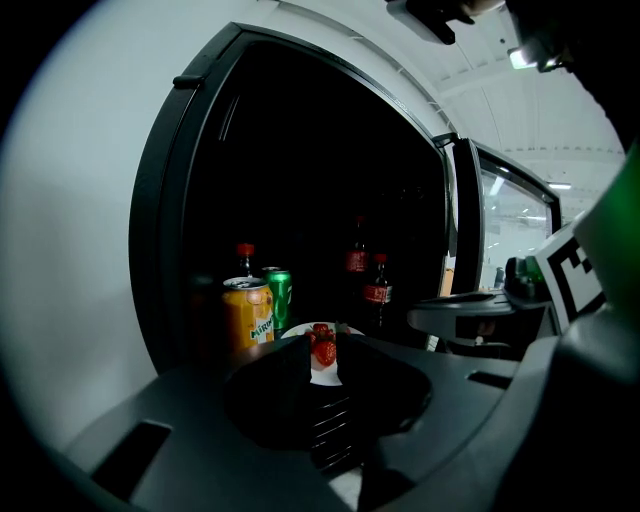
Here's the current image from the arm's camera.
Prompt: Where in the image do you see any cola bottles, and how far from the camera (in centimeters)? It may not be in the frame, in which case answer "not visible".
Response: (x=377, y=291), 27 centimetres

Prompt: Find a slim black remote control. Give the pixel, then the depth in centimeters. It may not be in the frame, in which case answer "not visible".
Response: not visible

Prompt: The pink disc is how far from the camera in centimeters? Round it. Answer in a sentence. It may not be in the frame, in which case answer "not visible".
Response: not visible

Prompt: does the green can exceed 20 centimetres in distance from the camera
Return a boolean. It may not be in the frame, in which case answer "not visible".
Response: True.

